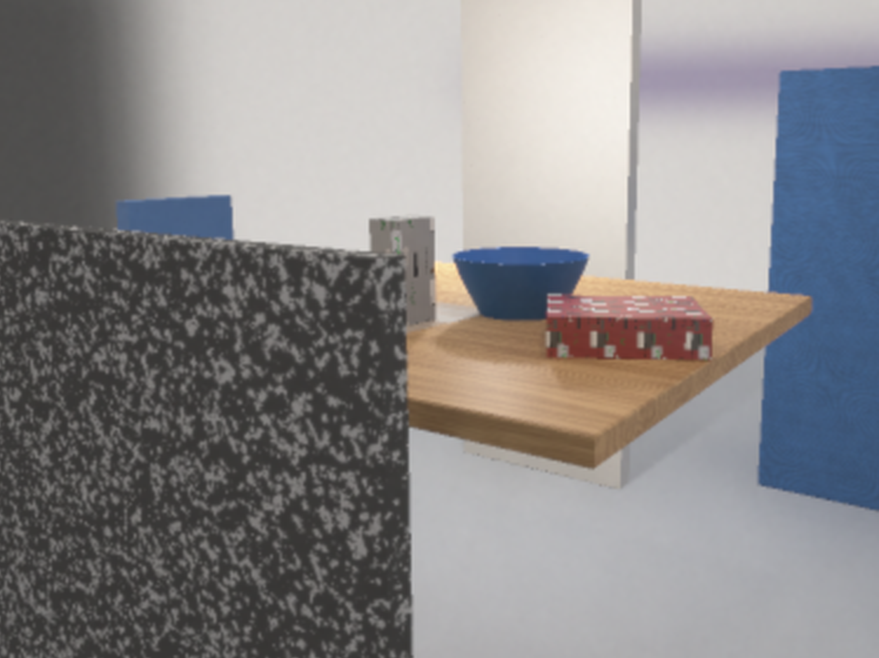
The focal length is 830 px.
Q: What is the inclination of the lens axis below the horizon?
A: 12 degrees.
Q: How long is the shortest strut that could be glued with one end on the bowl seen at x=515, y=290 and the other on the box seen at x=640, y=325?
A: 4.1 centimeters.
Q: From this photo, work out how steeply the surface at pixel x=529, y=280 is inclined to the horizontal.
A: 67 degrees.
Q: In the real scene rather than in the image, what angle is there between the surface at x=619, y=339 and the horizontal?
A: 90 degrees.
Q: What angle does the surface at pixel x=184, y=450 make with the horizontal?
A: 90 degrees.
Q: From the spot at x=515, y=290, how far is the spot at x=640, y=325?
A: 22.5 centimeters.
